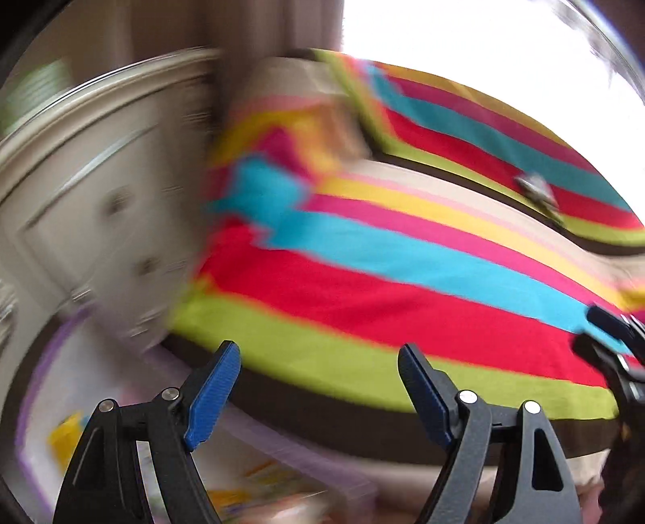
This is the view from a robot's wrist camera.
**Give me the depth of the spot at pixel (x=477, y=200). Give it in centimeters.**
Approx. 32.3 cm

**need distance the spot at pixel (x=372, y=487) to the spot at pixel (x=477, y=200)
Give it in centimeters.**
Approx. 39.6 cm

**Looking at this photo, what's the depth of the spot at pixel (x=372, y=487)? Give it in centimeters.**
Approx. 11.9 cm

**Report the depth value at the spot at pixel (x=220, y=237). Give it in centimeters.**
Approx. 20.3 cm

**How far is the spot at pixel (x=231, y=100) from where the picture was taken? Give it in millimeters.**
Approx. 272 mm

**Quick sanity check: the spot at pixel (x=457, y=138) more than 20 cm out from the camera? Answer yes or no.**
Yes

